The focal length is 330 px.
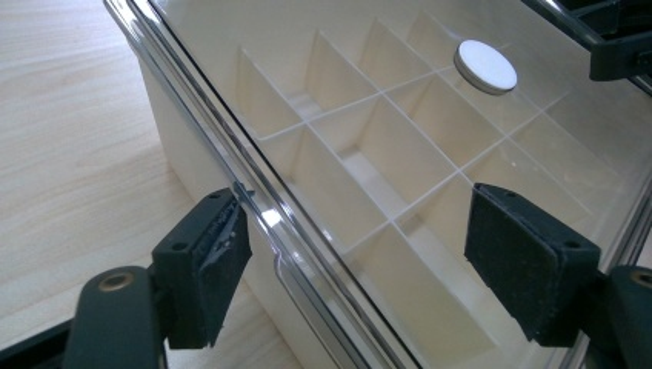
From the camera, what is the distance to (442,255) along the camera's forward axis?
203 millimetres

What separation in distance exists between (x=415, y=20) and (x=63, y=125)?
0.264 m

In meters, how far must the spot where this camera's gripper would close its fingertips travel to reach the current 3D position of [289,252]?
0.032

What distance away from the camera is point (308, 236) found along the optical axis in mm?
94

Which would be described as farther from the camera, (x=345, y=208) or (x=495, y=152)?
(x=495, y=152)

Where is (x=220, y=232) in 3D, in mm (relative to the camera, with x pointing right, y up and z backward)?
(-25, -11, -78)

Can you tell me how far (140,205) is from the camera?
0.171m

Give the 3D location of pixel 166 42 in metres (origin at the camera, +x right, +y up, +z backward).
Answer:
(-0.057, 0.051, -0.118)

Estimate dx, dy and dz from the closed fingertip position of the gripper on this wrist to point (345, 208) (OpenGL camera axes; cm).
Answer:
(0.0, -0.4, -5.5)

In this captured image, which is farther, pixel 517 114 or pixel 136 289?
pixel 517 114

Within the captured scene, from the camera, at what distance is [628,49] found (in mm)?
194

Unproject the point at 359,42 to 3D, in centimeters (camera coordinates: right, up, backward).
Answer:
(2.5, 10.7, -25.1)

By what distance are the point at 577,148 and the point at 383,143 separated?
0.140 m

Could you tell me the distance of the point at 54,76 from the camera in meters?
0.199

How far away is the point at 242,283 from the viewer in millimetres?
163

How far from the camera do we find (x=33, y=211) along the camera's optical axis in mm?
156

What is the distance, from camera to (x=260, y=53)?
7.76 inches

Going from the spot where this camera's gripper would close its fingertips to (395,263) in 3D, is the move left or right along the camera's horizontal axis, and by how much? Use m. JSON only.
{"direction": "right", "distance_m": 0.023}

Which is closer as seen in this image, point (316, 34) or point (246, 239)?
point (246, 239)

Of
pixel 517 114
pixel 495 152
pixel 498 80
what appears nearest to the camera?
pixel 498 80

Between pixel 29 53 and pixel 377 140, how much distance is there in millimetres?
221

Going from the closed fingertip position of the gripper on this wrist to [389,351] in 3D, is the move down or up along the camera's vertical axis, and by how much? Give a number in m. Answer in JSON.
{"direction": "down", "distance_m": 0.033}

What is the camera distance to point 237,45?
0.183m

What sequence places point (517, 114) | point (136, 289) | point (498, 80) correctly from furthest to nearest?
point (517, 114), point (498, 80), point (136, 289)

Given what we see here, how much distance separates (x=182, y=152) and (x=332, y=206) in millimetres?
78

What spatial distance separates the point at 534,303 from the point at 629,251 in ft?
0.249

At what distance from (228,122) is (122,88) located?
0.155 m
